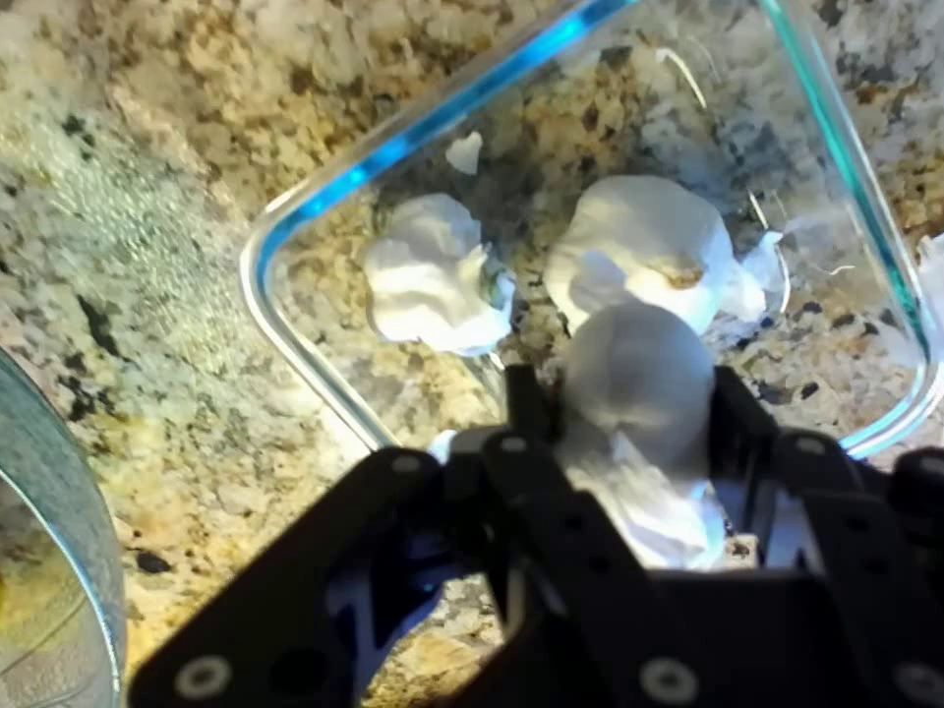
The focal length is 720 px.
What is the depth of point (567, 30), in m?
0.169
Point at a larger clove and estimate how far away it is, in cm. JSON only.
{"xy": [634, 231], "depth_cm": 21.4}
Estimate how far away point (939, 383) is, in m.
0.216
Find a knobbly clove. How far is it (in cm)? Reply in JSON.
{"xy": [432, 280], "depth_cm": 21.8}
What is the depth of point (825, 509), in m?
0.100
